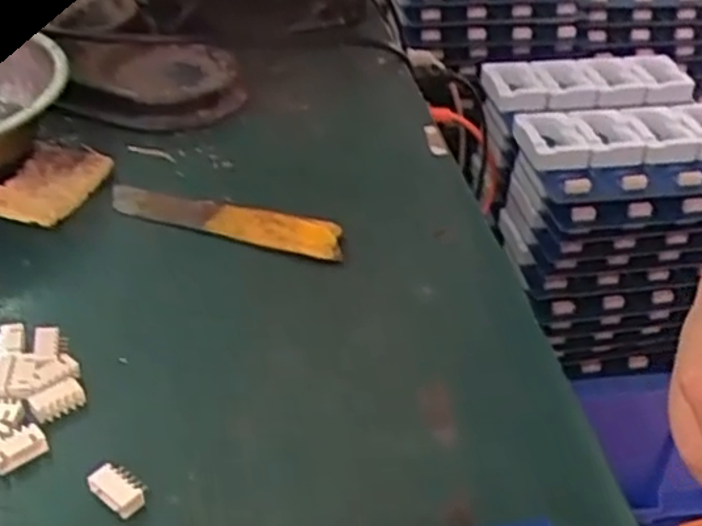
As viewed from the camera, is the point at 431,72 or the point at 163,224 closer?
the point at 163,224

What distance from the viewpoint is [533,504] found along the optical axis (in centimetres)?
24.3

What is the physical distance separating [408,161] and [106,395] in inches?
7.07

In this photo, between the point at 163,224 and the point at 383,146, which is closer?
the point at 163,224

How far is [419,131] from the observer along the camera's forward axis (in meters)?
0.411

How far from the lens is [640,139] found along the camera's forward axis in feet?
2.067

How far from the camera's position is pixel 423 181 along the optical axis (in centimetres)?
38.0

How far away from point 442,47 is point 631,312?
0.279 metres

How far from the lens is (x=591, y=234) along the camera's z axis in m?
0.619

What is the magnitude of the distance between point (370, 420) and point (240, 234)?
0.343ft

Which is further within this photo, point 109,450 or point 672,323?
point 672,323

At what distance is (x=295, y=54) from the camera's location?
468 millimetres

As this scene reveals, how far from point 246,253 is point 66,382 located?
89 mm

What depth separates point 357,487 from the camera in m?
0.248

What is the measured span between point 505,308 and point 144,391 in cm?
12.5

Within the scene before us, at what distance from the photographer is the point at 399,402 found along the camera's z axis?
0.897ft

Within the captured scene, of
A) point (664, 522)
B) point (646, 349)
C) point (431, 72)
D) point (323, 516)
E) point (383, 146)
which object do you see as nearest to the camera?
point (323, 516)

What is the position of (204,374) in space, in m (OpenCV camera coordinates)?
(-0.048, 0.036, 0.283)

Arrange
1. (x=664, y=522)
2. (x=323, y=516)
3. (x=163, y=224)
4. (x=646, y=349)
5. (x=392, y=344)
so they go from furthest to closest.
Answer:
(x=664, y=522) > (x=646, y=349) > (x=163, y=224) > (x=392, y=344) > (x=323, y=516)

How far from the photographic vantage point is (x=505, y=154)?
721mm

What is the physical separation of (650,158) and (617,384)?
19.4 centimetres

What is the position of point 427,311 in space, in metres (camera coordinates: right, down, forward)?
(0.027, 0.017, 0.308)

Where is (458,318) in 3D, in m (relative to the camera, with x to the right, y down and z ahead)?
(0.038, 0.019, 0.303)
